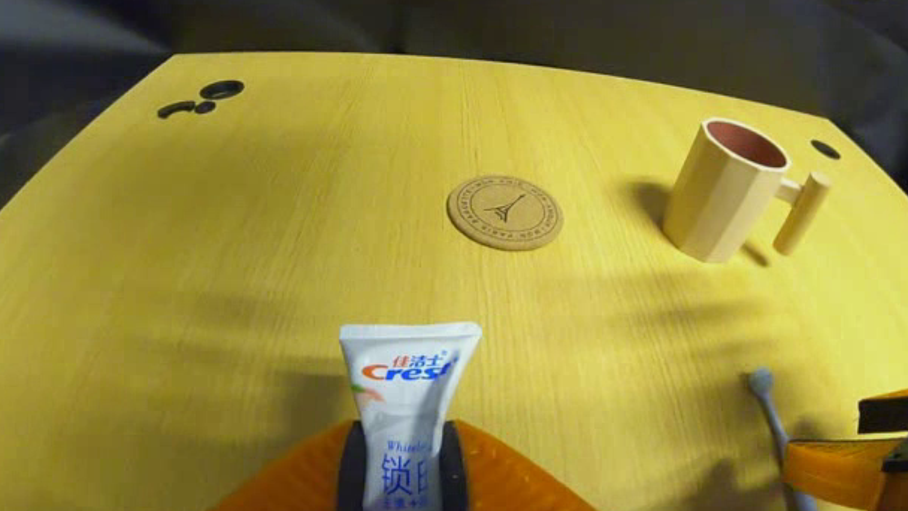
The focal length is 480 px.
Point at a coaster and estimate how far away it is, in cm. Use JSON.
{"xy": [505, 211], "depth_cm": 36.8}
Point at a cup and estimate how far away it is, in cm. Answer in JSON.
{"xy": [725, 190], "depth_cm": 29.5}
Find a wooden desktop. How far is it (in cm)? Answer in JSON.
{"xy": [172, 298], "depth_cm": 27.5}
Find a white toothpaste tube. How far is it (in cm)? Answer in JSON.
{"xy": [408, 374], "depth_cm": 13.5}
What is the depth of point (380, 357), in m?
0.14
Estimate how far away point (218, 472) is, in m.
0.19
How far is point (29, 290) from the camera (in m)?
0.26
